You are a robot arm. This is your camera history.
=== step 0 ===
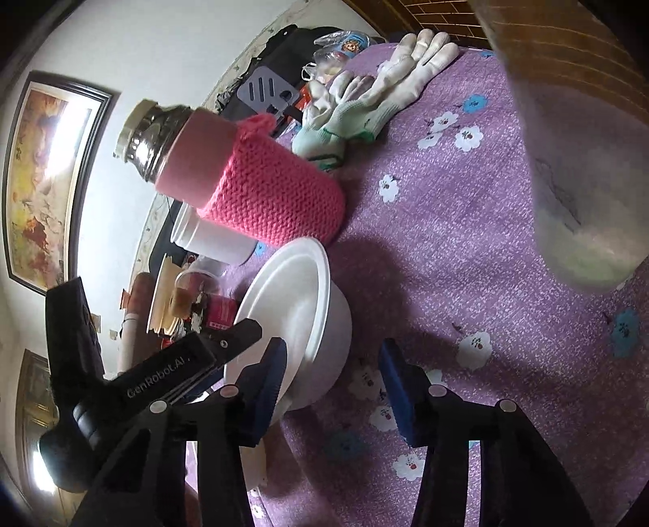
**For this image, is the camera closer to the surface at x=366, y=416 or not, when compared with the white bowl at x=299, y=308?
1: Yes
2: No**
1: Yes

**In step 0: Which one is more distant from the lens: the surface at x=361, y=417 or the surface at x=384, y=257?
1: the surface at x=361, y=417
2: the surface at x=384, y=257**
2: the surface at x=384, y=257

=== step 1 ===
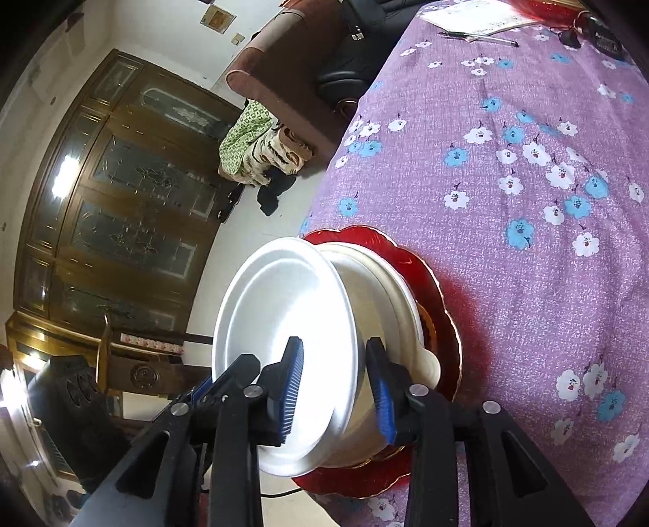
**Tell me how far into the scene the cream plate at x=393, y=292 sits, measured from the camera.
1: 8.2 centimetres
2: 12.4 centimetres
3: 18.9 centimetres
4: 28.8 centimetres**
2: 12.4 centimetres

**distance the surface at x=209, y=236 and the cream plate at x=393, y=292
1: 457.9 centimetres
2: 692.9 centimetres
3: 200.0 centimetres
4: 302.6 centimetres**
4: 302.6 centimetres

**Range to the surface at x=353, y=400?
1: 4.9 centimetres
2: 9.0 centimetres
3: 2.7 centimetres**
2: 9.0 centimetres

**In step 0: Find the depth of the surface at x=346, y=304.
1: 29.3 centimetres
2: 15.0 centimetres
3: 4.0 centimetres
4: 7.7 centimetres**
2: 15.0 centimetres

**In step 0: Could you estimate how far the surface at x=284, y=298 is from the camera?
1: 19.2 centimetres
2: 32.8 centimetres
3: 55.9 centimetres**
1: 19.2 centimetres

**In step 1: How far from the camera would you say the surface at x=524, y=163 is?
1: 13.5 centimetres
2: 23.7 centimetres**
1: 13.5 centimetres

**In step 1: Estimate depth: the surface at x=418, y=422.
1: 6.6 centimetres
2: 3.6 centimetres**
1: 6.6 centimetres

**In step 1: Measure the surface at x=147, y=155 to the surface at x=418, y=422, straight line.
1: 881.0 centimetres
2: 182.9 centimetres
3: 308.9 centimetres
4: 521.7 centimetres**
3: 308.9 centimetres

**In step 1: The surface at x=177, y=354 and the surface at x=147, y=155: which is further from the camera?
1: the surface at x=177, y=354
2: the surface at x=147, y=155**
1: the surface at x=177, y=354

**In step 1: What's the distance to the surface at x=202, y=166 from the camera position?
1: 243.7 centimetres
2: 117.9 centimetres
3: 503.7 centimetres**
1: 243.7 centimetres

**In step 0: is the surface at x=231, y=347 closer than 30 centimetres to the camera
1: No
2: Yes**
2: Yes

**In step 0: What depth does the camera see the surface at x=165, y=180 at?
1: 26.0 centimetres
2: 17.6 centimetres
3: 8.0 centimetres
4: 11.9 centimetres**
4: 11.9 centimetres

